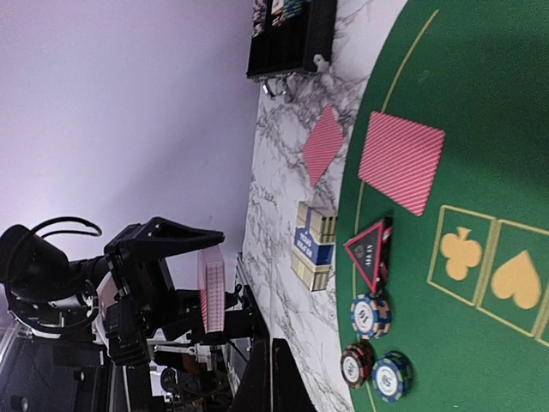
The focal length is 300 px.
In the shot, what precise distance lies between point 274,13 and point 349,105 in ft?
0.931

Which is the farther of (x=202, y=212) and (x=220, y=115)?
(x=202, y=212)

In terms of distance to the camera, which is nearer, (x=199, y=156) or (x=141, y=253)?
(x=141, y=253)

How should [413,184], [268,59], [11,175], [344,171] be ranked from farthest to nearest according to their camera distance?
[11,175] > [268,59] > [344,171] > [413,184]

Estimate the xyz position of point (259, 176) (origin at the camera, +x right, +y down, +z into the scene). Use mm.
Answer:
(-16, -55, 597)

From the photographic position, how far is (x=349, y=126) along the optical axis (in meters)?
0.288

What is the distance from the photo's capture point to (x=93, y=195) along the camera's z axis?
62.0 centimetres

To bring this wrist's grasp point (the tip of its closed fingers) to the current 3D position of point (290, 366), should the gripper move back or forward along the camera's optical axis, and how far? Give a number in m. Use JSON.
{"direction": "back", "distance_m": 0.019}

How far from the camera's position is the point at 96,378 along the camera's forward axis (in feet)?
12.468

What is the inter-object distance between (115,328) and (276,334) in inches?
14.59

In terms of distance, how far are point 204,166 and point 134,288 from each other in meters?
0.465

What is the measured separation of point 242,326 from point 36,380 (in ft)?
15.589

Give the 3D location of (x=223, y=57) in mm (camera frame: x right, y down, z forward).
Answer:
(-95, -316, 581)

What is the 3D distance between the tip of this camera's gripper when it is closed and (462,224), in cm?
14.2

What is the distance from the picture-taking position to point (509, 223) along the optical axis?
12.4 centimetres

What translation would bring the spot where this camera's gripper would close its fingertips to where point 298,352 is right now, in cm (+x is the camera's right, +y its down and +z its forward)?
(4.5, 16.4, 29.9)

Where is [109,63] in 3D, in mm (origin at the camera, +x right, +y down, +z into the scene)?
(-337, -300, 520)

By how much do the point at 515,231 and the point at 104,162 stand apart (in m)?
0.706

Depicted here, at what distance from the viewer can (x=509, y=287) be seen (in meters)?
0.120

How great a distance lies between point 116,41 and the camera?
1.662ft

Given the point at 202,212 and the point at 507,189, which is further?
the point at 202,212

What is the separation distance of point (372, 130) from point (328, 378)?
0.284m

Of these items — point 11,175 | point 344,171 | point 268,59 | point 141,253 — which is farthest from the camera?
point 11,175

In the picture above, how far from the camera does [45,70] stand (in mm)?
477

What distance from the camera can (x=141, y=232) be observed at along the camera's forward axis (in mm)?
239

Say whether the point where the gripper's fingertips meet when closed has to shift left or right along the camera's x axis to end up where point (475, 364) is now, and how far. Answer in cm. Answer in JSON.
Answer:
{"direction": "right", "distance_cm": 12.8}

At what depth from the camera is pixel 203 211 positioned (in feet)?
2.331
